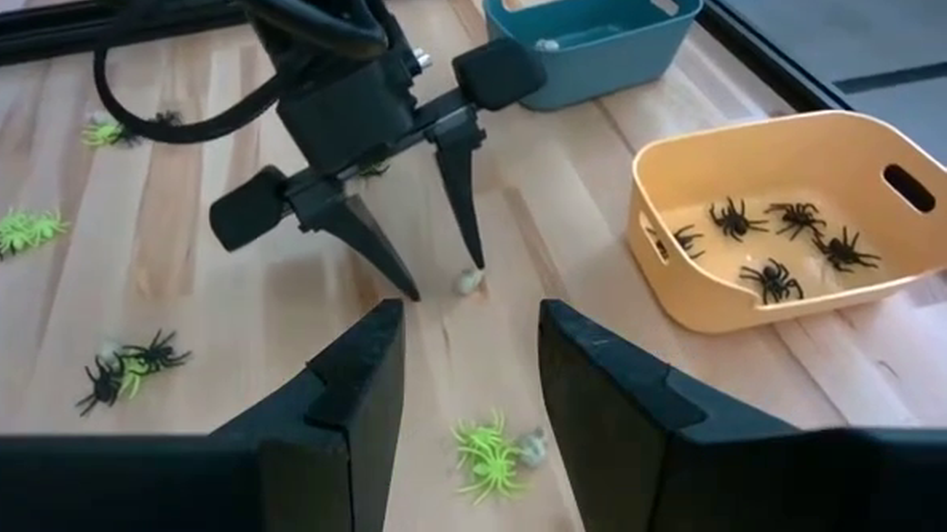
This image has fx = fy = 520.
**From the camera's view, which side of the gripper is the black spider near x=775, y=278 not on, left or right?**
left

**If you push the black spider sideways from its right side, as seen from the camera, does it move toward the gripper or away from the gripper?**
toward the gripper

